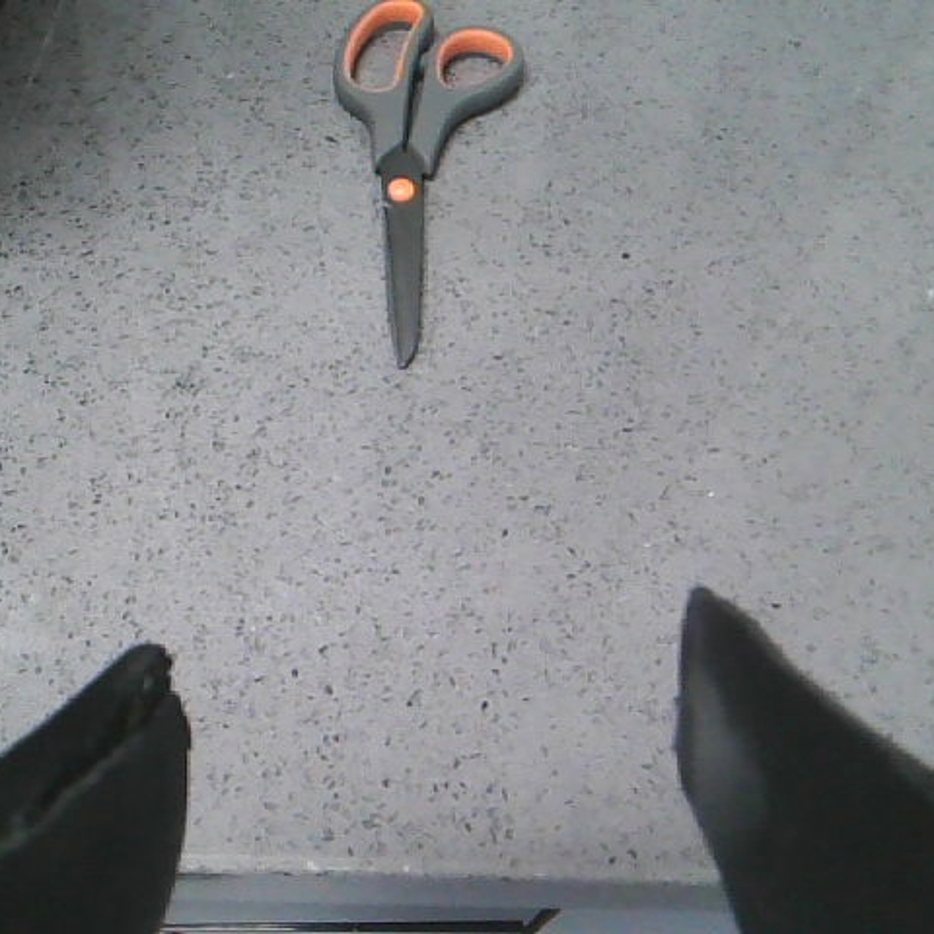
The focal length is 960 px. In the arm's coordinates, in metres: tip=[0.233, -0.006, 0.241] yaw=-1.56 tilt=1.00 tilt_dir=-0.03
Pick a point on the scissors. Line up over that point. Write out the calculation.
Scissors: pixel (409, 115)
Going straight down, the gripper lands at: (413, 928)
Gap right in the picture ≈ 0.001 m
Gap up in the picture ≈ 0.296 m
Picture right, in the arm's axes = (cos(yaw), sin(yaw)) = (cos(-1.56), sin(-1.56)) = (0.011, -1.000)
Picture up, in the arm's axes = (-sin(yaw), cos(yaw)) = (1.000, 0.011)
Move = gap right × picture right + gap up × picture up = 0.001 × (0.011, -1.000) + 0.296 × (1.000, 0.011) = (0.296, 0.002) m
New position = tip + move = (0.233, -0.006) + (0.296, 0.002) = (0.529, -0.004) m
Length of the move = √(0.296² + 0.002²) = 0.296 m
Lined up before the move (within 0.02 m)? 0.296 ≥ 0.02, so no
